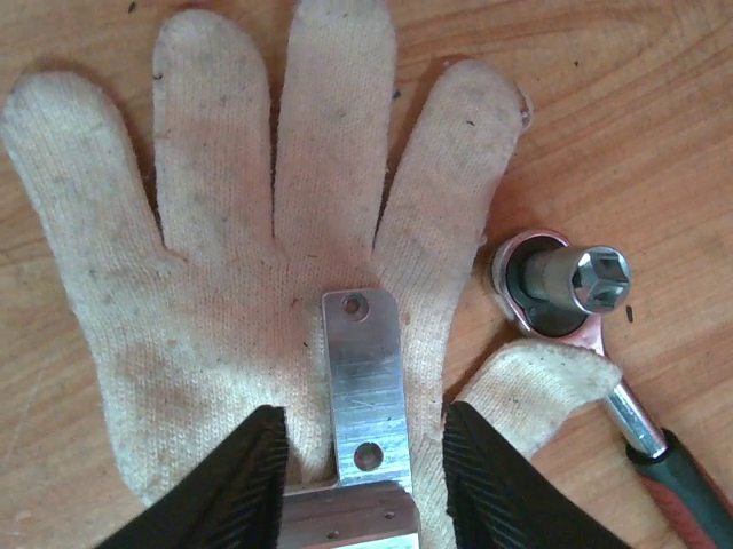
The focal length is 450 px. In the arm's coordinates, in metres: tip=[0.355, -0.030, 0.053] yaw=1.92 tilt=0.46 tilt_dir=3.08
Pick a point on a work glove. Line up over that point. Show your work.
Work glove: pixel (195, 300)
Where the gripper would land: (350, 390)
Gap right in the image ≈ -0.040 m
Gap up in the image ≈ 0.025 m
Image right, in the arm's axes = (cos(yaw), sin(yaw)) = (cos(1.92), sin(1.92)) = (-0.342, 0.940)
Image up, in the arm's axes = (-sin(yaw), cos(yaw)) = (-0.940, -0.342)
Move = gap right × image right + gap up × image up = -0.040 × (-0.342, 0.940) + 0.025 × (-0.940, -0.342) = (-0.010, -0.046) m
New position = tip + move = (0.355, -0.030) + (-0.010, -0.046) = (0.345, -0.076) m
Distance to move = √((-0.010)² + (-0.046)²) = 0.047 m
Lined up before moving (within 0.02 m)? 0.047 ≥ 0.02, so no
